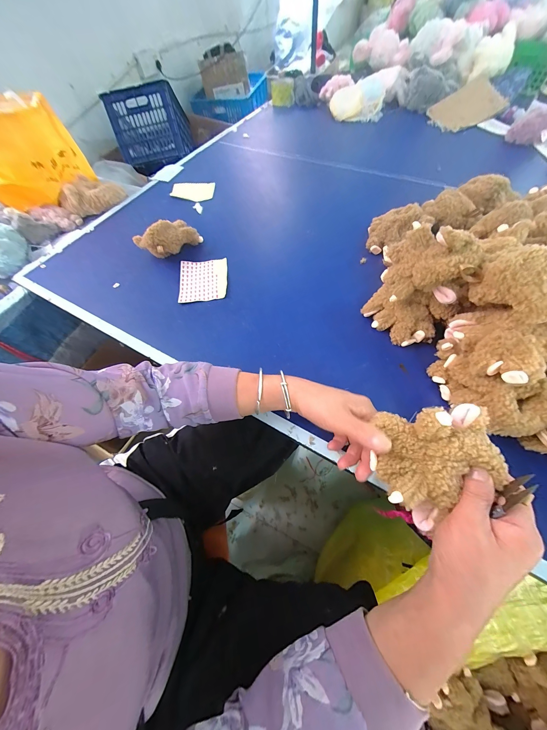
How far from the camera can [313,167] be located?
69.1 centimetres

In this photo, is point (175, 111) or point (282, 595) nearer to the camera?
point (282, 595)

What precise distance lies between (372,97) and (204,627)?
1.430 metres

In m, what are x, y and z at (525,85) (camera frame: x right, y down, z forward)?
(0.829, -0.918, 0.814)

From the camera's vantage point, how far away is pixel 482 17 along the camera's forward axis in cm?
81.1

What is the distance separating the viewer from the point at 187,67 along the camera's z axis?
1.594 m

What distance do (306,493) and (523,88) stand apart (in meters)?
1.505

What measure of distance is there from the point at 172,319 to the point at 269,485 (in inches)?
24.14

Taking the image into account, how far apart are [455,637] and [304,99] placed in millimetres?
1484

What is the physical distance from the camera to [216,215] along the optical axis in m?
0.645

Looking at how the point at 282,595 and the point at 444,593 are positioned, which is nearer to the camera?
the point at 444,593

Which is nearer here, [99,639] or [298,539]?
[99,639]

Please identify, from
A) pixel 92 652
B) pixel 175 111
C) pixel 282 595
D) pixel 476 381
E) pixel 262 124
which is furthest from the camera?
pixel 175 111

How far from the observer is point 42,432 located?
21.5 cm

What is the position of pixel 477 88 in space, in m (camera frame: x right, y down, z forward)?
(0.669, -0.905, 0.810)

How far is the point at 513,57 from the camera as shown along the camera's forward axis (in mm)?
843

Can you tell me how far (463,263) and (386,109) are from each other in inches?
38.60

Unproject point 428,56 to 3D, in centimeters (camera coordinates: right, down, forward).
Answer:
(54.1, -107.7, 86.3)

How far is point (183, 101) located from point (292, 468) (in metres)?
2.267

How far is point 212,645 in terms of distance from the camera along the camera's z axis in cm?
33.0

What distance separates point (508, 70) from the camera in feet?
2.721

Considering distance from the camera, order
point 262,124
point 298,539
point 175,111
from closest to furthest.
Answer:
point 298,539, point 262,124, point 175,111

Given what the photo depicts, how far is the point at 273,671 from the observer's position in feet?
0.817
